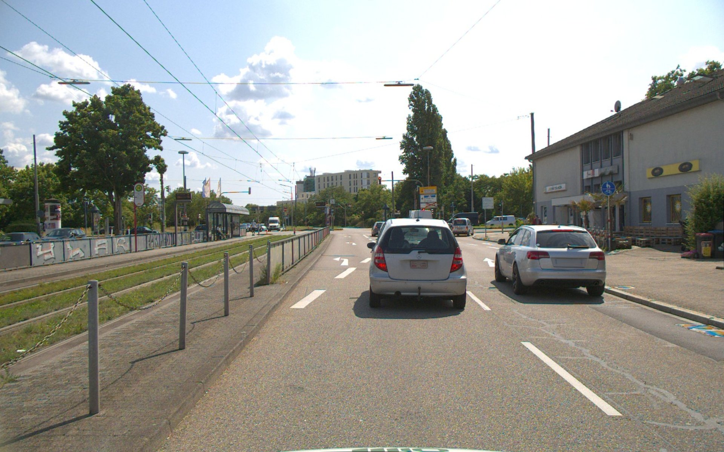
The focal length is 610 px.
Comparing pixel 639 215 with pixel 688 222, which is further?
pixel 639 215

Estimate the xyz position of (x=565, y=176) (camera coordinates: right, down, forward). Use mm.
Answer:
(15332, -3414, 47305)

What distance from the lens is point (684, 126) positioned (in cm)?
3103

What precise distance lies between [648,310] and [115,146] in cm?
5033

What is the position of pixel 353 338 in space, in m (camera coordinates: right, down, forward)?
(-0.18, 1.45, 8.00)

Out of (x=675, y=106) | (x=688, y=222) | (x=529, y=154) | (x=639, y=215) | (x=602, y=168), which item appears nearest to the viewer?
(x=688, y=222)

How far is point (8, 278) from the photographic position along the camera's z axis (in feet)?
57.6

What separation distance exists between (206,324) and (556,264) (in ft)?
22.9

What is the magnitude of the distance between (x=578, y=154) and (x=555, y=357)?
4015 centimetres

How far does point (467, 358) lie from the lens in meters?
6.90

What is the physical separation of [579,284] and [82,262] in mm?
19867

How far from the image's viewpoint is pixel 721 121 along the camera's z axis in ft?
92.1

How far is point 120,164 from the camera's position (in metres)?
52.0

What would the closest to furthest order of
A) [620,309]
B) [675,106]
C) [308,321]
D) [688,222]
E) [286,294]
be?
[308,321], [620,309], [286,294], [688,222], [675,106]

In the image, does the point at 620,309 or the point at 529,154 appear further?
the point at 529,154

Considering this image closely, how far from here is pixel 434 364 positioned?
6.51 metres

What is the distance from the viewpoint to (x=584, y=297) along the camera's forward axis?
1264 cm

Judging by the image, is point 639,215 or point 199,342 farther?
point 639,215

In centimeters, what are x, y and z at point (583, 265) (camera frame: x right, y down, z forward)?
(424, 81, 1202)

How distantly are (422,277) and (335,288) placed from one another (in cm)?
413

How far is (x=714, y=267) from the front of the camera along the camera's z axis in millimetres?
17513

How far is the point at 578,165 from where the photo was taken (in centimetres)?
4438

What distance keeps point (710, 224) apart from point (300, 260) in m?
14.7
